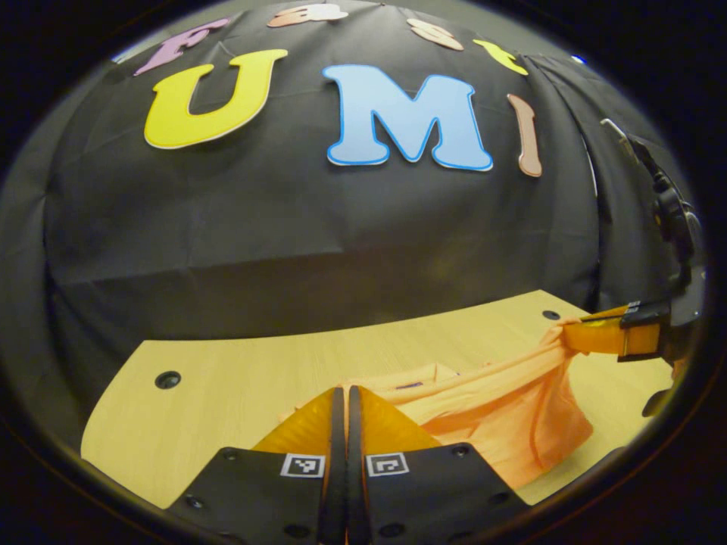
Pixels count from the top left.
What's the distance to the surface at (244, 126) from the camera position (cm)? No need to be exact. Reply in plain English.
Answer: The distance between the lens and the surface at (244, 126) is 34 cm.
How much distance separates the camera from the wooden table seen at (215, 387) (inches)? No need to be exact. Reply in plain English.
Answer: From where the picture was taken, the wooden table seen at (215, 387) is about 12 in away.
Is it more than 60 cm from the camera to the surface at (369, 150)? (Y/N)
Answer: N
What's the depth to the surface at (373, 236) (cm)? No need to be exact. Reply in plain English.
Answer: The distance between the lens and the surface at (373, 236) is 47 cm.
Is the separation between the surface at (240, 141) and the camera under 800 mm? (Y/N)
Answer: Y
